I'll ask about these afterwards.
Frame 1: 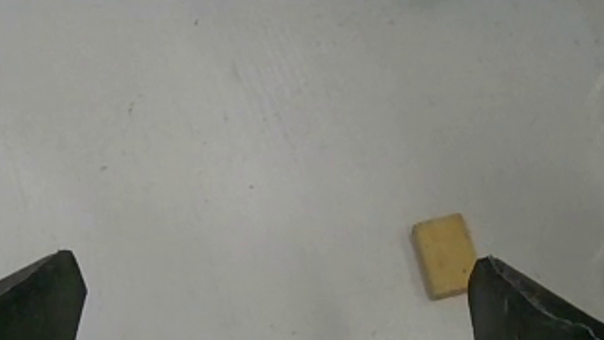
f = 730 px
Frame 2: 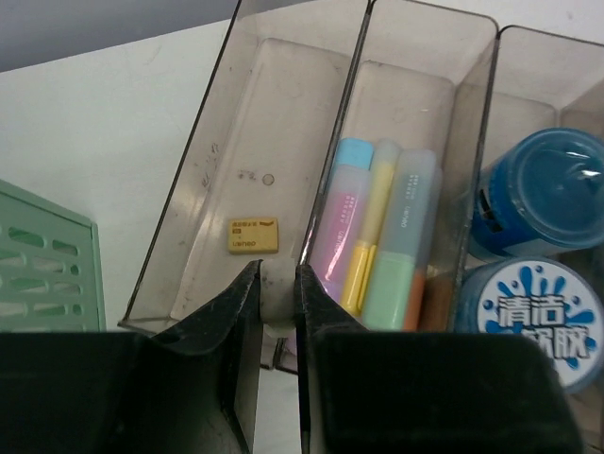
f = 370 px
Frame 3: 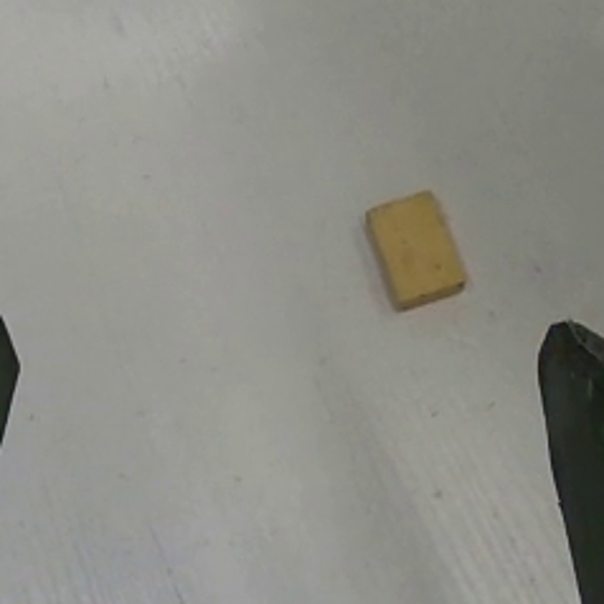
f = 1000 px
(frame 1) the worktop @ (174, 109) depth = 357 millimeters
